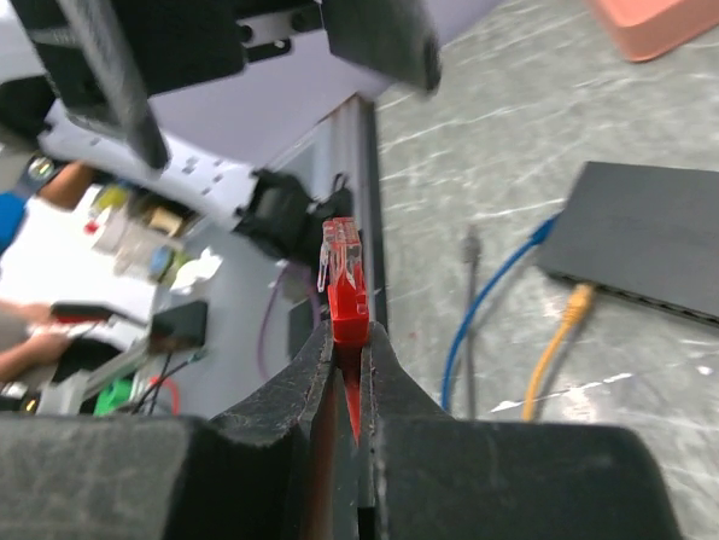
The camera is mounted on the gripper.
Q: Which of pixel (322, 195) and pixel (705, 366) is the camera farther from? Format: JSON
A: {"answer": "pixel (322, 195)"}
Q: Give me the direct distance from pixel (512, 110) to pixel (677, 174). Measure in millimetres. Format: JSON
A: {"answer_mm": 216}
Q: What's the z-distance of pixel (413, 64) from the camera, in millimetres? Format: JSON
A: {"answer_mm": 122}
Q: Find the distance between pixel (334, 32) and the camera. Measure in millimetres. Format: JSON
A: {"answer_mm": 165}
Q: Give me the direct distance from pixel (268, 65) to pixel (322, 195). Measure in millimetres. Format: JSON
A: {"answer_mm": 219}
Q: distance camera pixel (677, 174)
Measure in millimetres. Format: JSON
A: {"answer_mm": 335}
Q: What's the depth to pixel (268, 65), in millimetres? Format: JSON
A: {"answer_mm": 727}
